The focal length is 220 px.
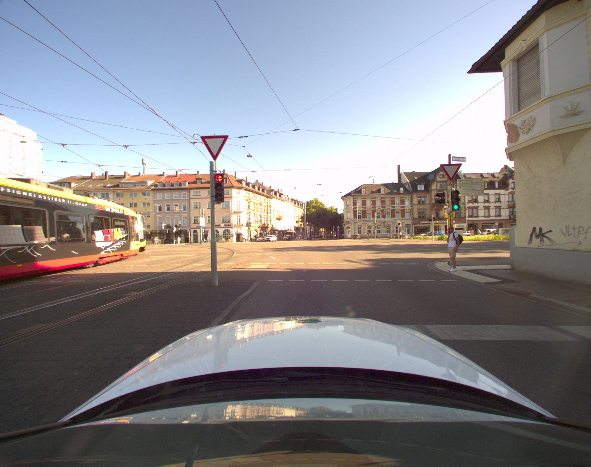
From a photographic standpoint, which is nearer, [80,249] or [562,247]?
[562,247]

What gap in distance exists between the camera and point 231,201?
58.0m

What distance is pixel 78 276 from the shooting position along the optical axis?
8103 millimetres

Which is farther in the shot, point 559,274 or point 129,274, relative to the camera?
point 129,274

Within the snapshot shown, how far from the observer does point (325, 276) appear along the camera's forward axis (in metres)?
7.71

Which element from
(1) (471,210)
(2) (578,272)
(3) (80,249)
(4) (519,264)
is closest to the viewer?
(2) (578,272)

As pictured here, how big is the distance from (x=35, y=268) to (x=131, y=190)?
62785 millimetres

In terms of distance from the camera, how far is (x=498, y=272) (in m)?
7.51

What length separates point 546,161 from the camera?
649 cm

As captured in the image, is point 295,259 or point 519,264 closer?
point 519,264

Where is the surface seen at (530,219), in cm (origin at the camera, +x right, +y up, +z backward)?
(738, 41, -709)

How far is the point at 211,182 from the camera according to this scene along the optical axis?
6261mm

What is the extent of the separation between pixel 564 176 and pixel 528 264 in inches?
107

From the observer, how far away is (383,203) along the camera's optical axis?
57.4 m

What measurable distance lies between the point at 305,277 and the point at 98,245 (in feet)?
34.2

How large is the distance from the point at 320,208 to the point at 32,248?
63469mm

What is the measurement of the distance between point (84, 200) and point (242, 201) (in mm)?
50323

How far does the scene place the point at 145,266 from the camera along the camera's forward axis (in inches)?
418

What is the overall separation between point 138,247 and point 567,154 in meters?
20.5

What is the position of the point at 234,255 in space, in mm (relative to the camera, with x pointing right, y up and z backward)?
(-4667, -1603, -15777)

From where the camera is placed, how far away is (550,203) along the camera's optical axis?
6509 mm

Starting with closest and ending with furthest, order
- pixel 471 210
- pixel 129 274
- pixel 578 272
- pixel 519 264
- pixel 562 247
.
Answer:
pixel 578 272
pixel 562 247
pixel 519 264
pixel 129 274
pixel 471 210

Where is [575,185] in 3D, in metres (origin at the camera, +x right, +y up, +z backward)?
(7.33, 1.23, -5.87)
